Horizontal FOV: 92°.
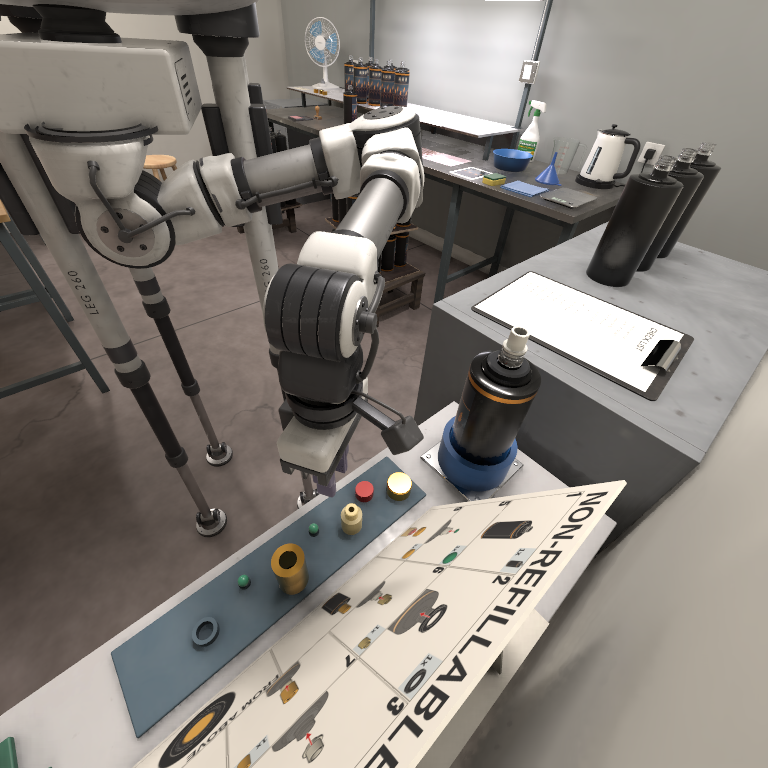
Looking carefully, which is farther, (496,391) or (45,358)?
(45,358)

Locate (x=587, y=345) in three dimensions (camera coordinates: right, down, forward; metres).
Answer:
(0.334, -0.063, 0.610)

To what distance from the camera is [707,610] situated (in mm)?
195

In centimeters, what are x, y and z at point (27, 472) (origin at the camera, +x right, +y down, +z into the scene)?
(-132.5, 32.9, 138.1)

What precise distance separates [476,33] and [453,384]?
2.43 meters

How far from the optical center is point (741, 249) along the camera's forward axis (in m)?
1.67

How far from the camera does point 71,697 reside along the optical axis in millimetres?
374

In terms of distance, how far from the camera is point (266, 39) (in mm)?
3189

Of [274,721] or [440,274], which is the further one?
[440,274]

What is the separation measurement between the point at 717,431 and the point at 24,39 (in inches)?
36.99

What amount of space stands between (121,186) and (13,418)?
5.656 ft

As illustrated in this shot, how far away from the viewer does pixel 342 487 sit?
56.0cm

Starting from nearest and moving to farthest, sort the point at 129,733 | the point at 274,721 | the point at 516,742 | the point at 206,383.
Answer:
the point at 274,721 → the point at 516,742 → the point at 129,733 → the point at 206,383

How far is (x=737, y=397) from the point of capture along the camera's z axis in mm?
544

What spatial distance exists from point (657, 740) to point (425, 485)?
1.372 ft

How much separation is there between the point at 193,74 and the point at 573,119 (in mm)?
2085

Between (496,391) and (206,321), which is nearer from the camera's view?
(496,391)

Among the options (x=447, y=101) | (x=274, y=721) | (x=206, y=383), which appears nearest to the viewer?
(x=274, y=721)

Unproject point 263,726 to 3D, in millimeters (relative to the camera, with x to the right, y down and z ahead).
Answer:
(-87, 248, 269)

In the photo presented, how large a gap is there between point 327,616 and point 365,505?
0.539 ft

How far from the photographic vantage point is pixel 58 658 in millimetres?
994

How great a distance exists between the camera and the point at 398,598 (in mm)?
328

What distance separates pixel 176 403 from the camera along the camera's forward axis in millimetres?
1663
